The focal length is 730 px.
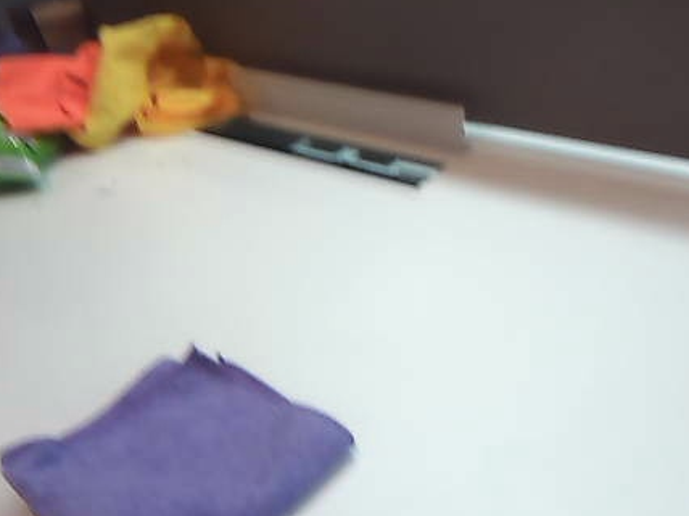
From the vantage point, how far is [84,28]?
1179mm

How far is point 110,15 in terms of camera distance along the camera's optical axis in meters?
1.112

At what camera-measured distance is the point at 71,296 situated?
66.6cm

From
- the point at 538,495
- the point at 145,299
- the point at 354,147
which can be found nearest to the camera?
the point at 538,495

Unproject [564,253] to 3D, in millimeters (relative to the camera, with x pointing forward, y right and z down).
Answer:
(628, 192, -4)

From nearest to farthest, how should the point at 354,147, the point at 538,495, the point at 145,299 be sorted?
the point at 538,495 < the point at 145,299 < the point at 354,147

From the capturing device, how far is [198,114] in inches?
38.08

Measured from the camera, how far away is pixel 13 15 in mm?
1197

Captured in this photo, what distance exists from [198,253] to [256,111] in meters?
0.350

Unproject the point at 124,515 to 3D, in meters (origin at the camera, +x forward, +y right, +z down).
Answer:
(0.420, -0.121, 0.143)

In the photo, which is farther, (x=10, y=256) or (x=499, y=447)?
(x=10, y=256)

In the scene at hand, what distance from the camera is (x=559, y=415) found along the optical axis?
469 millimetres

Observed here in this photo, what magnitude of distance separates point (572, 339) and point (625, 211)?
0.202 meters

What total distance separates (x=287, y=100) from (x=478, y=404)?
57.6 cm

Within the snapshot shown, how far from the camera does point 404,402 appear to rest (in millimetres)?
498

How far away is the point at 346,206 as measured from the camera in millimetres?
749

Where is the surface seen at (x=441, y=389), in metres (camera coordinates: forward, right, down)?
(0.503, 0.068, 0.092)

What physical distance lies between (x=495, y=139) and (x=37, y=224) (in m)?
0.504

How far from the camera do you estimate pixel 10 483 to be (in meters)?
0.442

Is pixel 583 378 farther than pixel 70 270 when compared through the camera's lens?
No

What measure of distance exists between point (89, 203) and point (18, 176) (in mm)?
94

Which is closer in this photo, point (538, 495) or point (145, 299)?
point (538, 495)

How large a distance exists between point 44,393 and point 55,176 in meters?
0.402
